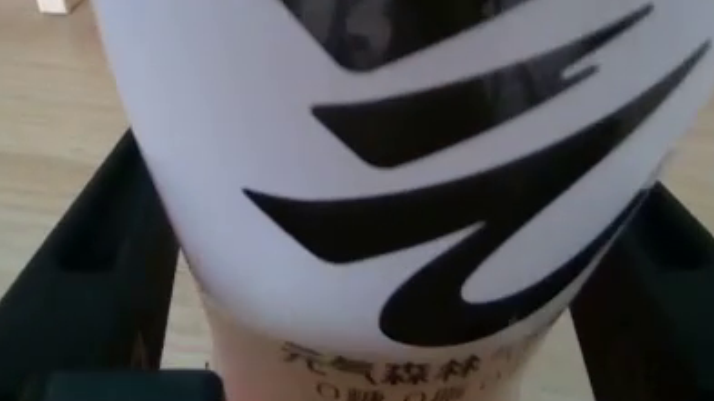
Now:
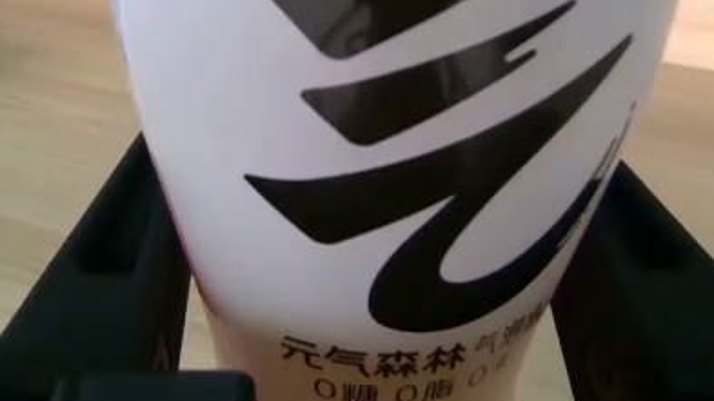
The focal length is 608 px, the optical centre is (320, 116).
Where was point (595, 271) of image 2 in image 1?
on the gripper
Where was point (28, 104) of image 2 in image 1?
out of view
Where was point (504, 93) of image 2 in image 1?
moved
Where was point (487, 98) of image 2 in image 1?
moved
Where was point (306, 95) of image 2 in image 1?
moved
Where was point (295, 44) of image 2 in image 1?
moved
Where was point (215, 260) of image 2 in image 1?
moved
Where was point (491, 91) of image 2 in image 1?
moved
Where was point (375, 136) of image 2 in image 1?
moved
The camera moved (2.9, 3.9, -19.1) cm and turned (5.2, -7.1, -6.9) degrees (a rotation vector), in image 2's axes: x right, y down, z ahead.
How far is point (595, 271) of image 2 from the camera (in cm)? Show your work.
Same point in image 1: it moves with the camera, so can't triangulate
Depth by eye: about 8.7 cm
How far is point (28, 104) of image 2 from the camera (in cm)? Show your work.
Same point in image 1: out of view, so can't triangulate
Depth by eye: about 46.1 cm
